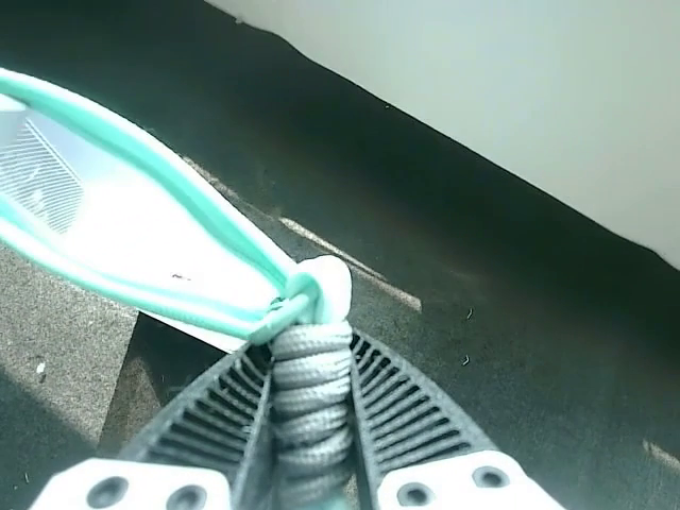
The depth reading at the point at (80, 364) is 12 in.
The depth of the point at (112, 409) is 12 in.
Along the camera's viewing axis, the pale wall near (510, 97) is 16 in out.
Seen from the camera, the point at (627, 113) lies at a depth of 14 in.
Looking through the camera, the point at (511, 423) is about 13 in away.
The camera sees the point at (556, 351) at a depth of 15 in.
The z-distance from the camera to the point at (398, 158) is 18 in.
